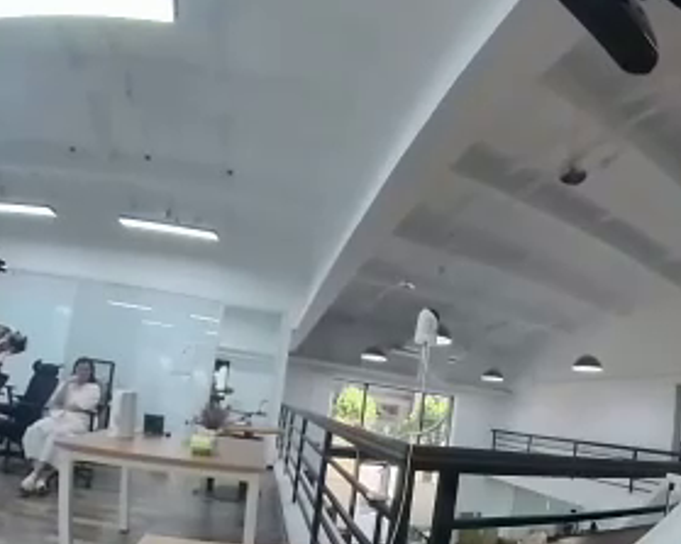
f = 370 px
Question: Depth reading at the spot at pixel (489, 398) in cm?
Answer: 561

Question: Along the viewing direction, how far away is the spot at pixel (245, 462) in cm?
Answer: 164

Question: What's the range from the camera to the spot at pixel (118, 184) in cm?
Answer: 495

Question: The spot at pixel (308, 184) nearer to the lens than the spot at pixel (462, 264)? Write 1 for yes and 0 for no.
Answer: 1

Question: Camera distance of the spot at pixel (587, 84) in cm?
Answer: 236

